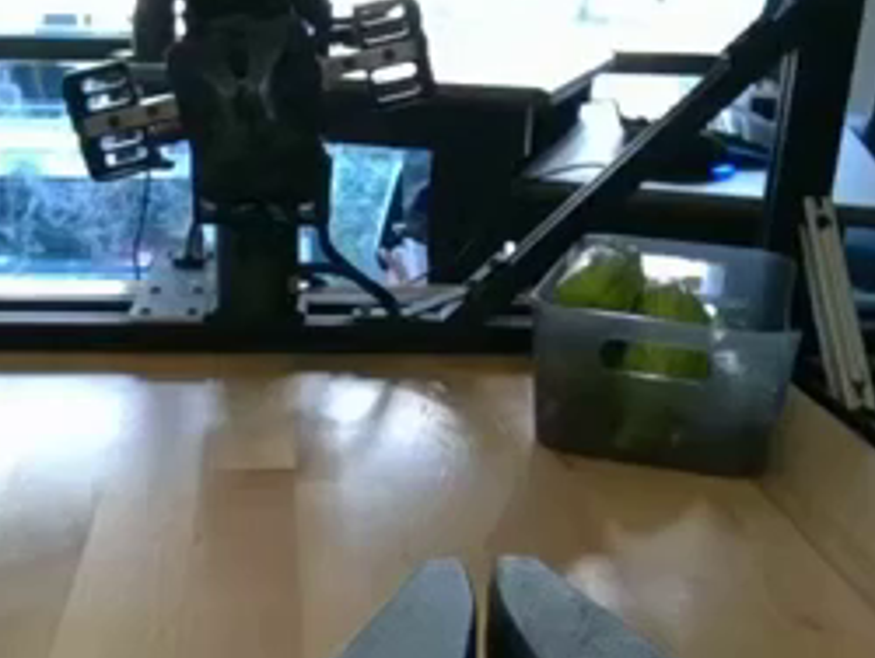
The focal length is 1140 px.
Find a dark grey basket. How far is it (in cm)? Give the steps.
Pixel: (694, 425)
Edge pixels: (535, 340), (793, 368)
Span in pixels = √((793 - 535)² + (368 - 340)²) = 260 px
Physical span ≈ 13.2 cm
Distance from the camera = focal length × physical span / span in pixels = 1140 × 13.2 / 260 = 57.9 cm
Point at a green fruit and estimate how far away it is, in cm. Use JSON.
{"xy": [600, 285], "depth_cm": 65.8}
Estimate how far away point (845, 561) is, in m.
0.520
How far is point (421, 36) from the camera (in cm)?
57.9
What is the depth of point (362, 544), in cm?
52.1
